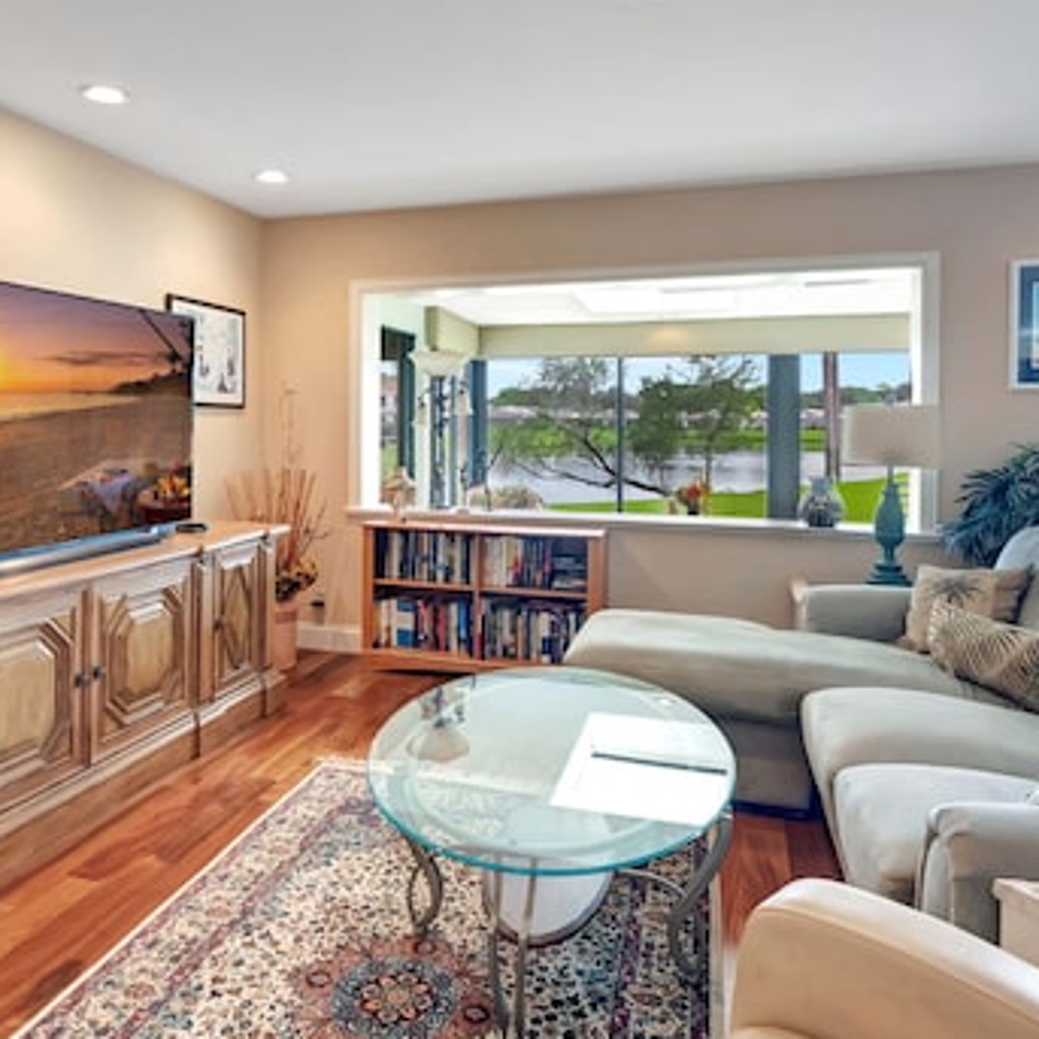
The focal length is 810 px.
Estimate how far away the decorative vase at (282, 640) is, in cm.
399.0
